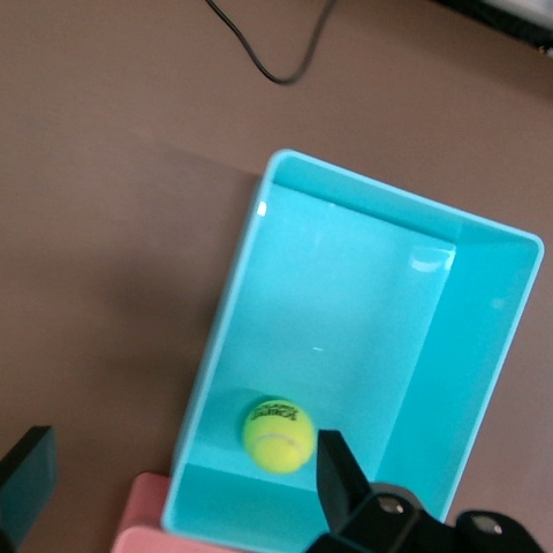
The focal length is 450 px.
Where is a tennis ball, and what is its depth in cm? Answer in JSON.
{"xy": [279, 437], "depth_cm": 39.7}
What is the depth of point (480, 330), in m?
0.407
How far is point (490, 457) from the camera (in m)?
0.502
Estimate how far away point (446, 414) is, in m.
0.419
